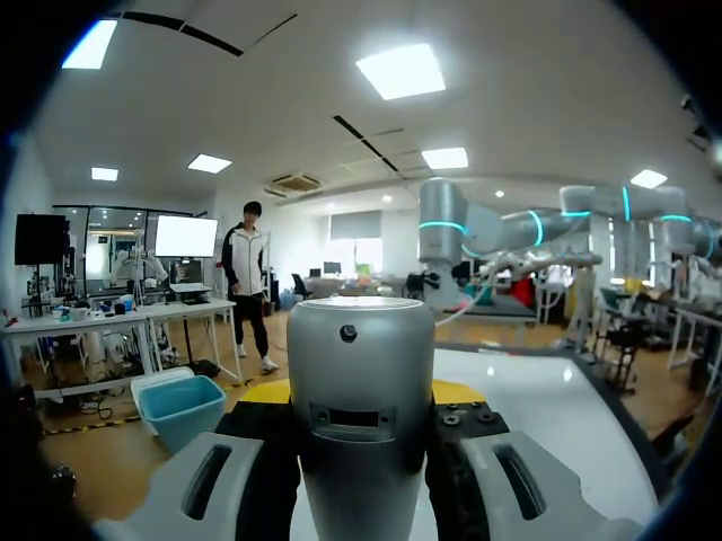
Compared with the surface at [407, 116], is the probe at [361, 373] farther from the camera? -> No.
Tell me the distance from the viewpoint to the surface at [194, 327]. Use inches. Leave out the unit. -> 128.4
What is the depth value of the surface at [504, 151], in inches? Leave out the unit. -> 97.5
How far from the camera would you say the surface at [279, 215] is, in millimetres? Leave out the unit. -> 5217
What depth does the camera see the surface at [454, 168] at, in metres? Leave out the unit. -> 3.347
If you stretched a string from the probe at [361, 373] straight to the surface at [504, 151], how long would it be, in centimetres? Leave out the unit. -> 349.8
